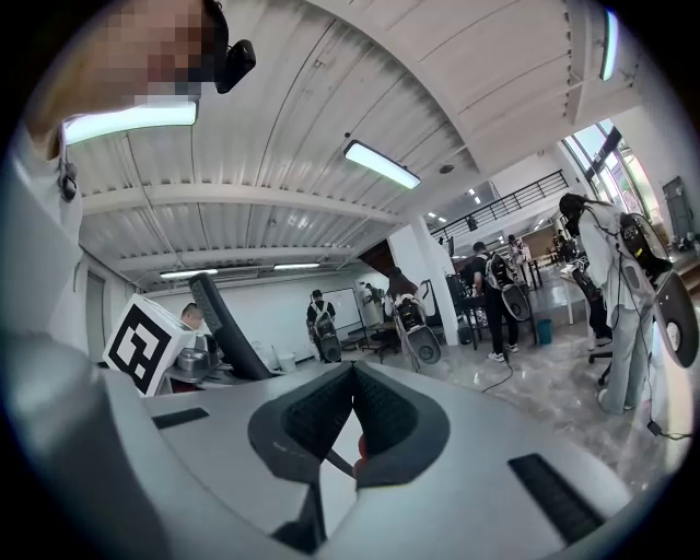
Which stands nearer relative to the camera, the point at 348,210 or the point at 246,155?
the point at 246,155

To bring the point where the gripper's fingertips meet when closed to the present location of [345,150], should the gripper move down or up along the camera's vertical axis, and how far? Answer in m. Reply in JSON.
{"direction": "up", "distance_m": 1.240}

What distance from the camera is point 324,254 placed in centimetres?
400.9

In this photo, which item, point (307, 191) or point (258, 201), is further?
point (307, 191)

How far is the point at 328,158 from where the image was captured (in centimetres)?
156.3

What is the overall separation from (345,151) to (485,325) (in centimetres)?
293.2

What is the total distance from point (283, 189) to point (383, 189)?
4.864 ft

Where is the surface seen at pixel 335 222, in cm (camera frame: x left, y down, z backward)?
(35.6, -112.8, -300.6)

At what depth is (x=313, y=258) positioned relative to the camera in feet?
14.33

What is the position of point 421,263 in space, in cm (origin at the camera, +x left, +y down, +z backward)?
(-155.1, -43.5, -360.5)

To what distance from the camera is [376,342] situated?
3973 mm

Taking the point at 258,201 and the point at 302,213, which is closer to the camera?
the point at 258,201

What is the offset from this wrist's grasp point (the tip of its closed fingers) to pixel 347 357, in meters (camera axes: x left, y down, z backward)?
(0.161, 1.823, -3.788)

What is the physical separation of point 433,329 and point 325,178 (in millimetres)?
3295

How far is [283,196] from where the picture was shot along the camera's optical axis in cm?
182.3

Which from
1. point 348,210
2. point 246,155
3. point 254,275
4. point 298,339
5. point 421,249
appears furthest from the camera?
point 298,339

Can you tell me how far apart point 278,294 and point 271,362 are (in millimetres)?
1867

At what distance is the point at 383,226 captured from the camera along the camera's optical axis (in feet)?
11.76

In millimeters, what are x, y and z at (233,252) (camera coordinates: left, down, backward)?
(2326, -578, -2742)

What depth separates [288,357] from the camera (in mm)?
3697

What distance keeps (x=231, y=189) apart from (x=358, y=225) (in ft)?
6.94

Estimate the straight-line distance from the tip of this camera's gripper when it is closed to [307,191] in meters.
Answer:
2.39

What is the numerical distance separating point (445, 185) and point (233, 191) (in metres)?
3.17

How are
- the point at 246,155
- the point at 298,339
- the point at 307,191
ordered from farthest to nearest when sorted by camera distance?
the point at 298,339
the point at 307,191
the point at 246,155

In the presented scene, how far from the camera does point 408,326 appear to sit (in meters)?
1.81

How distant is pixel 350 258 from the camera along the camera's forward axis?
4.62m

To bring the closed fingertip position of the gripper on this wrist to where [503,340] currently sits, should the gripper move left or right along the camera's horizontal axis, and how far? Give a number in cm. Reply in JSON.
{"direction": "right", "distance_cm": 192.2}
